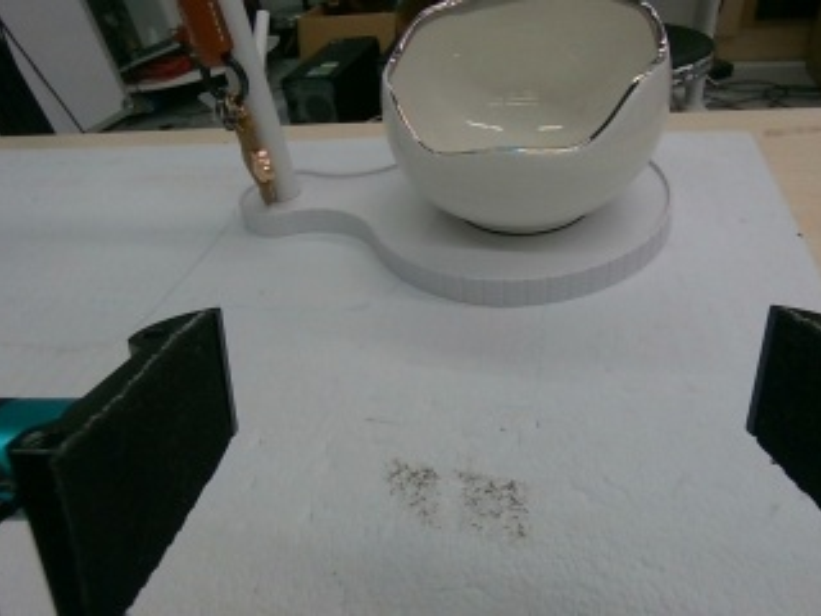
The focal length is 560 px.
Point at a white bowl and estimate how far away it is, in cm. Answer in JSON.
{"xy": [527, 80], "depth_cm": 31.1}
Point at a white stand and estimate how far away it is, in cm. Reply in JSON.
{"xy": [473, 265], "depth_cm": 26.9}
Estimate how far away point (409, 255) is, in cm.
28.0
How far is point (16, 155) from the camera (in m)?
0.51
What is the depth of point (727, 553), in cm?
16.5
